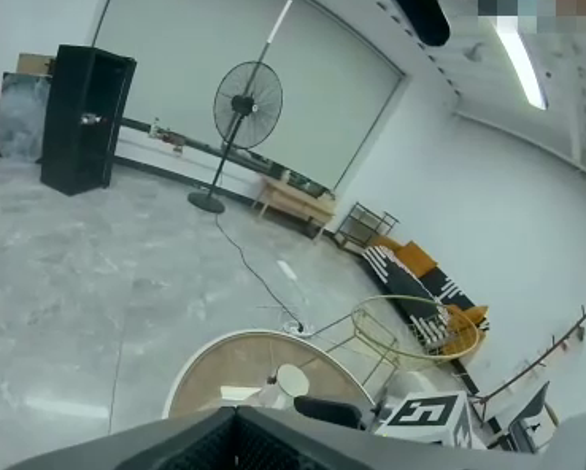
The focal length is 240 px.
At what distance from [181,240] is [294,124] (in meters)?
2.240

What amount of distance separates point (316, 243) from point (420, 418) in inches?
122.18

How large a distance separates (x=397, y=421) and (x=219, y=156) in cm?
315.1

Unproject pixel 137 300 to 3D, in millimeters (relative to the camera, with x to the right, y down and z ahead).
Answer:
(-733, 292, 950)

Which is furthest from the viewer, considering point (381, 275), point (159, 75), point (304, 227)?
point (304, 227)

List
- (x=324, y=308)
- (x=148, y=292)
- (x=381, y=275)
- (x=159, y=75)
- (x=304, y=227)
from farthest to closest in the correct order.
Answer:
(x=304, y=227) > (x=381, y=275) > (x=159, y=75) > (x=324, y=308) > (x=148, y=292)

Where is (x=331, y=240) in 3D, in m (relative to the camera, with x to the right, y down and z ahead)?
(0.588, 0.078, 3.816)

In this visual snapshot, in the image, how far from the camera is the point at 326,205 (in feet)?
10.972

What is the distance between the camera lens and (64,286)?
2.493 feet

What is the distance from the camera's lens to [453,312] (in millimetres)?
2610

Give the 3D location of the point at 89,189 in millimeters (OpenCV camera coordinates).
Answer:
(-1610, -466, 1558)

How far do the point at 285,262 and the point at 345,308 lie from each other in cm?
68.2

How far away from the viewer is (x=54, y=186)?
130.3 centimetres

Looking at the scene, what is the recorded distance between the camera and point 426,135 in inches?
142.95

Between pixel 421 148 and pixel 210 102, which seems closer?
pixel 210 102

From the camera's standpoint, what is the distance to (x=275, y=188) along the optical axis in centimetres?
273.8

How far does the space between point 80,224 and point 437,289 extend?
3.749 meters

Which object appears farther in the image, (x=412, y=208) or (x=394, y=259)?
(x=412, y=208)

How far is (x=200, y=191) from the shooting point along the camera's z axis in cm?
275.2

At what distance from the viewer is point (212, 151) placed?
2870 millimetres

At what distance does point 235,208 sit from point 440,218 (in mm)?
2823

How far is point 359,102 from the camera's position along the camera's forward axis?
3275mm

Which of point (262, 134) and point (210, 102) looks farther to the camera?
point (210, 102)
